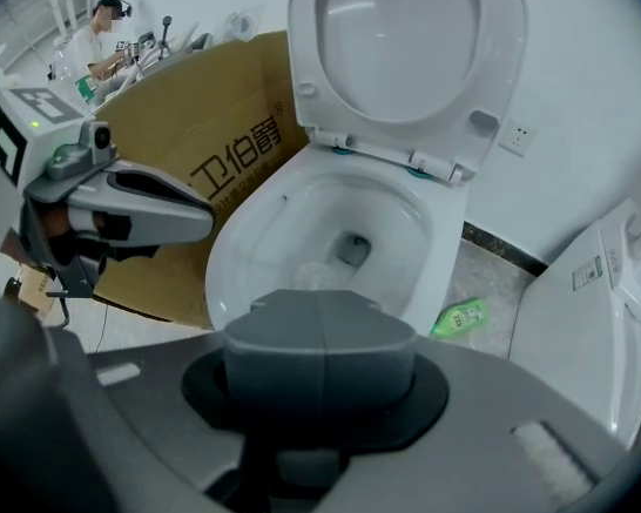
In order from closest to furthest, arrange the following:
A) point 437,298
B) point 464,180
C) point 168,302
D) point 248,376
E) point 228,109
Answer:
point 248,376 → point 437,298 → point 464,180 → point 228,109 → point 168,302

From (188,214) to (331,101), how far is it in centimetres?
30.6

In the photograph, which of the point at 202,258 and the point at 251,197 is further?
the point at 202,258

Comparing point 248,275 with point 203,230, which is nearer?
point 203,230

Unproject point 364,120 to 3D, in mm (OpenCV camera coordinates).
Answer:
(78, -234, 249)

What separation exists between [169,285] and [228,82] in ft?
1.519

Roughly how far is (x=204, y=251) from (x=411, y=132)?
497mm

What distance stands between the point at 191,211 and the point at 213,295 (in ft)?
0.554

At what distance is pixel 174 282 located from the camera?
0.352m

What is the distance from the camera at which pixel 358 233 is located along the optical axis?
1.488ft

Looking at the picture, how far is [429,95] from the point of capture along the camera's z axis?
0.554 feet

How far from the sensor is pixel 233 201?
389mm

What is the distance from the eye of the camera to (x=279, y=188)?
0.329 metres

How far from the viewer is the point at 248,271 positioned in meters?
0.308

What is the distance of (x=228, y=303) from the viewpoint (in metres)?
0.241

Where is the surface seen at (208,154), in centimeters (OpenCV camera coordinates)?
(-22.7, -20.1, 28.3)

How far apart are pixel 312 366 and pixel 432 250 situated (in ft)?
0.776

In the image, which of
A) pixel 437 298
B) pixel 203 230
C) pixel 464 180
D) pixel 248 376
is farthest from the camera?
pixel 464 180

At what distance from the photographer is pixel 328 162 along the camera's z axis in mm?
333

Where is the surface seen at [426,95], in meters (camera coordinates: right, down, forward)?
(0.156, -0.226, 0.171)

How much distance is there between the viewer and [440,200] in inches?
10.03

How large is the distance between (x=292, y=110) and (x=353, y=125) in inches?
8.95

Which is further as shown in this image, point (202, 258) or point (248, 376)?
point (202, 258)
